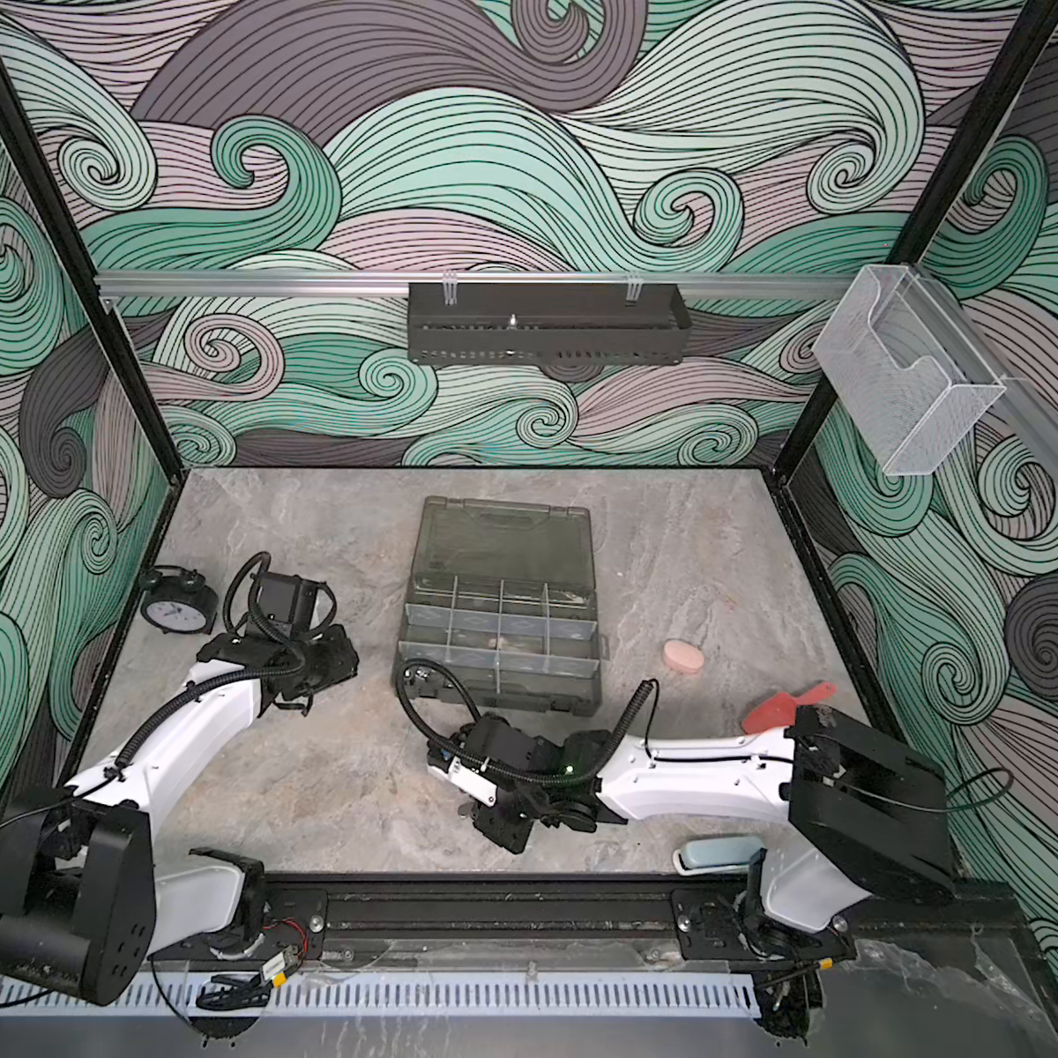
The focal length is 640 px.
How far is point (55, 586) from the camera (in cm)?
91.6
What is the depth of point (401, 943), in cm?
74.1
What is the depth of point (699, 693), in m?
0.947
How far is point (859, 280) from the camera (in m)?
0.913
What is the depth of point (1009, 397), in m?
0.746
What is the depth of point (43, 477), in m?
0.887
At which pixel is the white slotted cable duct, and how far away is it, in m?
(320, 993), 0.713 m
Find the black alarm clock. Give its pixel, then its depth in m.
(178, 600), 0.949 m
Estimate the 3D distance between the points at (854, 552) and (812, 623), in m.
0.156
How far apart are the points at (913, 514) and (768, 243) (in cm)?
45.1
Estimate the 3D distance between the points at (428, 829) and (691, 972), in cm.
33.8
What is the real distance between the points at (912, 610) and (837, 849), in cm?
65.9
